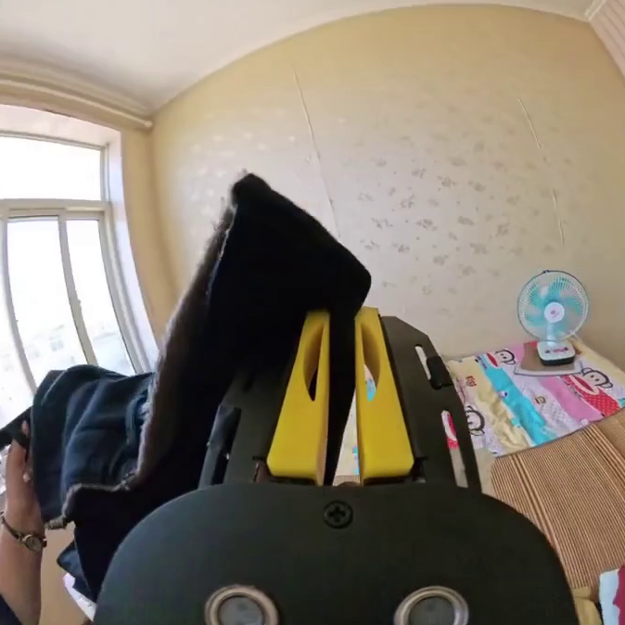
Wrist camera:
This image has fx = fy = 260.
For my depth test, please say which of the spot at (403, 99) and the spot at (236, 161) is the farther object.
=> the spot at (236, 161)
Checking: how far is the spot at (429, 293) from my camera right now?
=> 139 cm
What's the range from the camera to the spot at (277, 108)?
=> 132 cm
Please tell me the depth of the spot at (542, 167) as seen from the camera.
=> 96 cm
